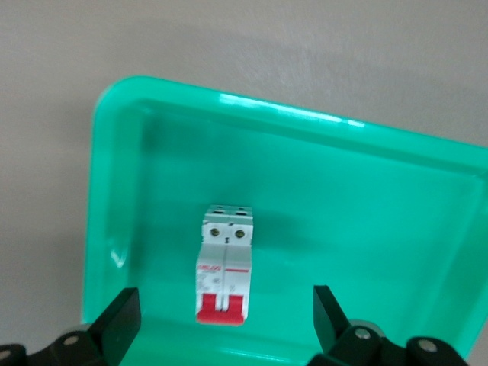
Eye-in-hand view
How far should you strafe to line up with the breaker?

3 millimetres left

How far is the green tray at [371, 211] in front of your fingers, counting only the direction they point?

approx. 86 millimetres

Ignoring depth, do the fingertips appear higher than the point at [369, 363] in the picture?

yes

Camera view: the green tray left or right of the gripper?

right

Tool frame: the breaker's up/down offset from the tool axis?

7 millimetres up

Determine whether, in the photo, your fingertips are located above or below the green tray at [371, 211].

below

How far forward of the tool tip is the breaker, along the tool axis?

approx. 34 millimetres

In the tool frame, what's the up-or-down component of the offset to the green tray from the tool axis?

27 millimetres up

